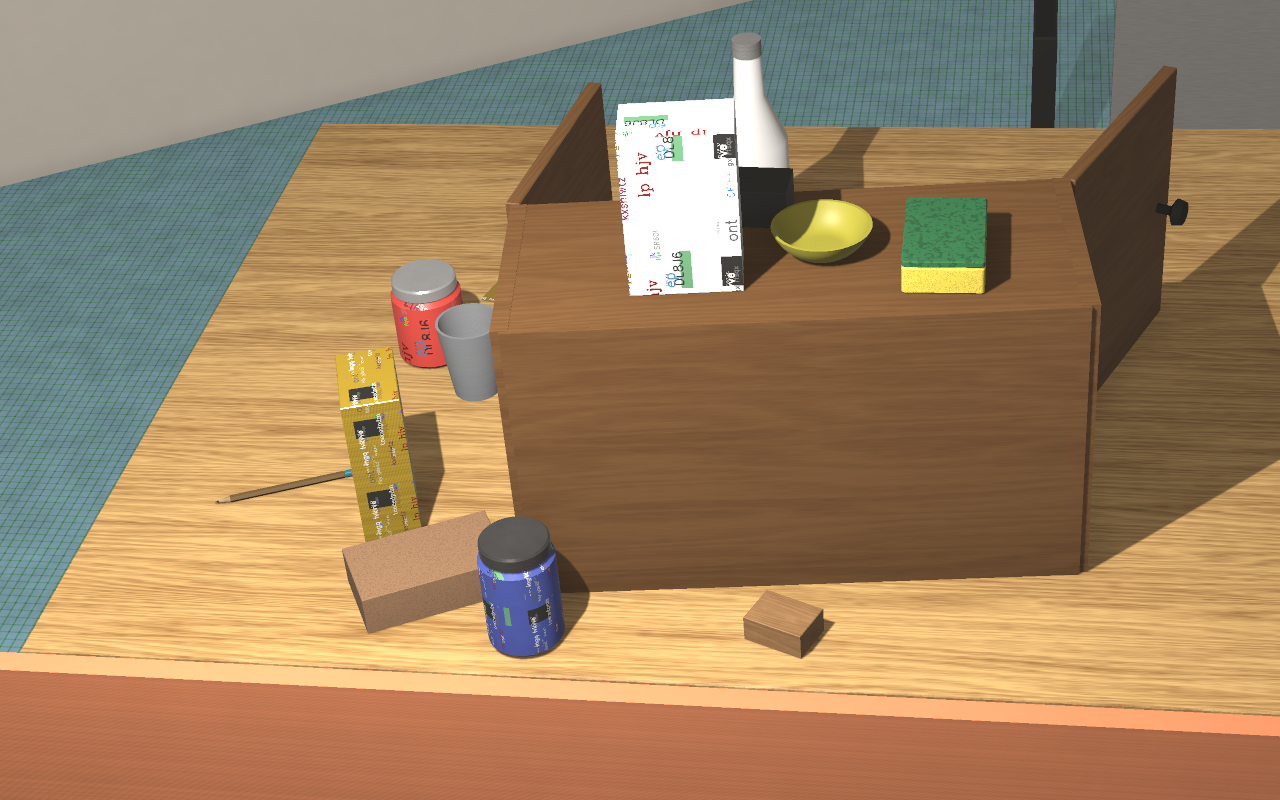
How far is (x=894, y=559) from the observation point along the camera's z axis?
196.7cm

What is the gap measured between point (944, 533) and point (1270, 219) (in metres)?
0.728

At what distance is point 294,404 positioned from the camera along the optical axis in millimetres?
2289

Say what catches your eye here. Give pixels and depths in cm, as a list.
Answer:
- jar (520, 586): 188.2 cm
- box (377, 442): 201.3 cm

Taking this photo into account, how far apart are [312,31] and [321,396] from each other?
2.541 meters

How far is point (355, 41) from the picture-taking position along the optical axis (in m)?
4.735

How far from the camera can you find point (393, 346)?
7.759ft

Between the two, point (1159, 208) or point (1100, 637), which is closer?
point (1100, 637)

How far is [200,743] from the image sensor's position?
5.603 ft

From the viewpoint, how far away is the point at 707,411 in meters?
1.880

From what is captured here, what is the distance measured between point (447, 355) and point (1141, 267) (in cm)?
71.0

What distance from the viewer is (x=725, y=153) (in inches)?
70.49

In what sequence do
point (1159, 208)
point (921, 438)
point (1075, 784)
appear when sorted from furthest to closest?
1. point (1159, 208)
2. point (921, 438)
3. point (1075, 784)

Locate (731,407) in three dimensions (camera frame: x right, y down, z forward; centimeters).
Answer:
(7.9, 0.6, 187.6)

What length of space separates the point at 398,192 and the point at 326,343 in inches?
12.91

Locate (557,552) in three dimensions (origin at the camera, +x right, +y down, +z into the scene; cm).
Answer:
(-7.5, 13.8, 197.6)

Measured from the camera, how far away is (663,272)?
1.859 metres

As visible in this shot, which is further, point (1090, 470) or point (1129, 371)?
point (1129, 371)
